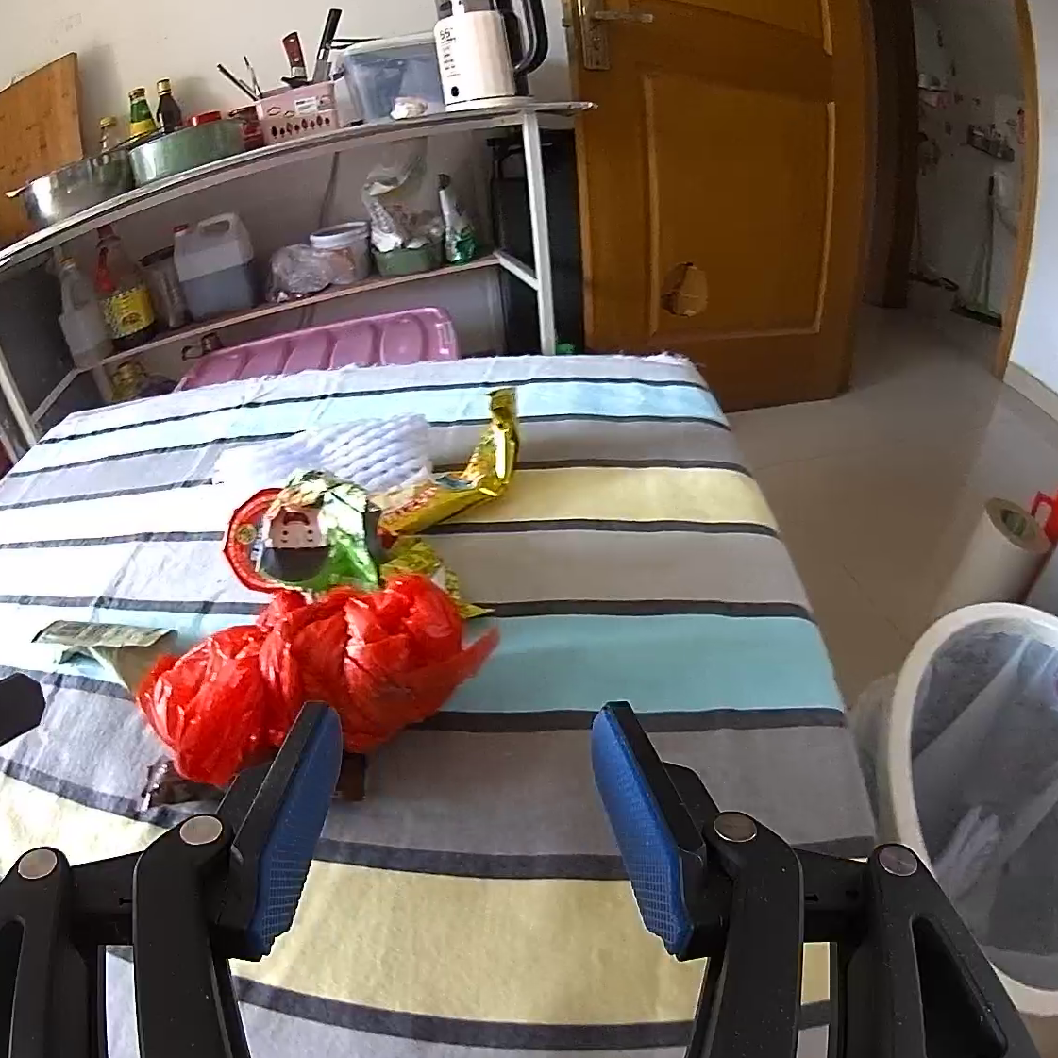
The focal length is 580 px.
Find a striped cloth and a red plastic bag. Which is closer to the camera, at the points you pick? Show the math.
Striped cloth: pixel (468, 992), depth ~ 12.7 cm
Red plastic bag: pixel (384, 655), depth ~ 16.1 cm
Compare the depths: 12.7 < 16.1
Answer: striped cloth
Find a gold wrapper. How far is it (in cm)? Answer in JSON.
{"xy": [416, 506], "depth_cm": 25.6}
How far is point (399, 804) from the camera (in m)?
0.173
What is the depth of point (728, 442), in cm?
30.2
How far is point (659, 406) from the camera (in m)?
0.337
